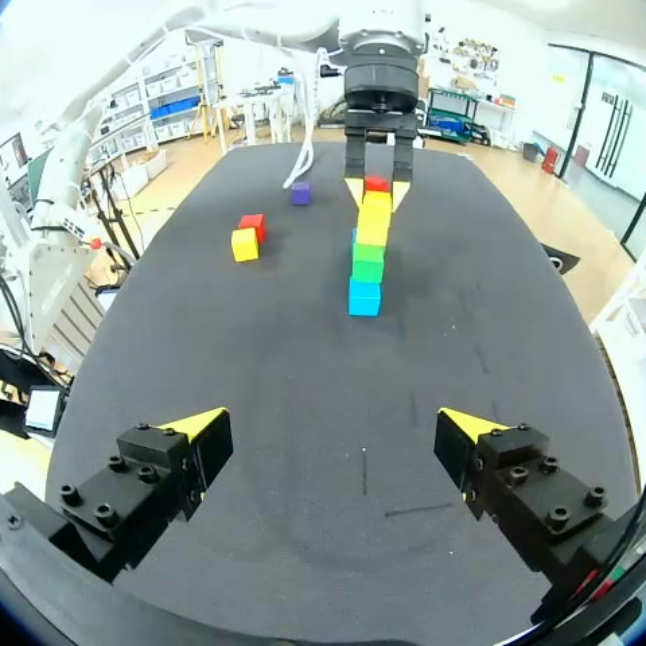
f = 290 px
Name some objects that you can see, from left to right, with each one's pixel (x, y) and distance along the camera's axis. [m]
- yellow cube: [244, 241]; 0.335 m
- purple cube: [300, 193]; 0.429 m
- blue cube: [365, 298]; 0.285 m
- green cube: [368, 260]; 0.269 m
- yellow cube: [368, 233]; 0.262 m
- yellow cube: [373, 198]; 0.291 m
- yellow cube: [380, 214]; 0.269 m

